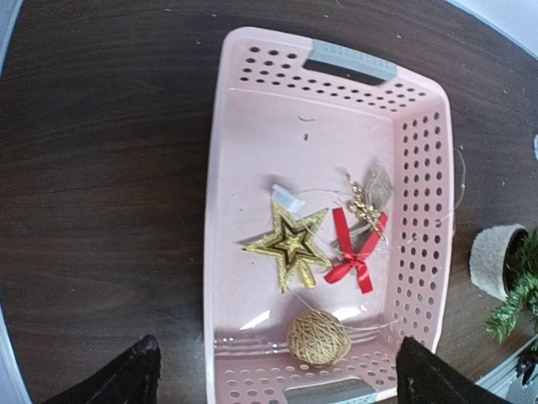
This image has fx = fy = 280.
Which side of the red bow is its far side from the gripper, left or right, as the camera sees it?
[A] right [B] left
A
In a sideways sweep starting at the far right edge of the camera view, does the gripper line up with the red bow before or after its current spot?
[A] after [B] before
B
